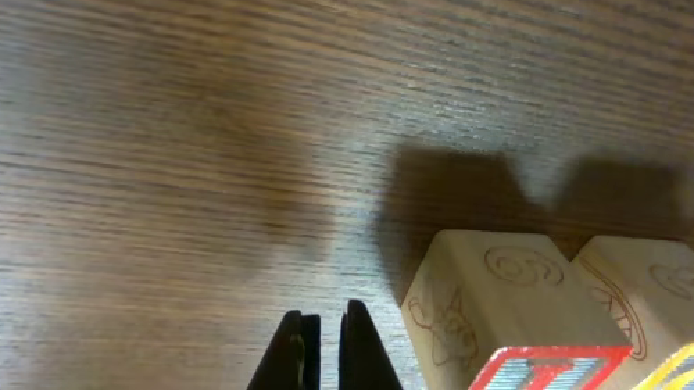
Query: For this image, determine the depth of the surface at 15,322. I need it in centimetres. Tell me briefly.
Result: That's 9.8 centimeters.
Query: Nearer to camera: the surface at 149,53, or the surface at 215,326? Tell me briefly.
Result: Closer: the surface at 149,53
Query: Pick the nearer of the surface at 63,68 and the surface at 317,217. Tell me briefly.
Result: The surface at 63,68, by the look of it.
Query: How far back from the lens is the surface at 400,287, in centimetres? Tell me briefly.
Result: 11.5 centimeters or so.
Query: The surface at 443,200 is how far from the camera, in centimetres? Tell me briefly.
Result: Around 9.9 centimeters.
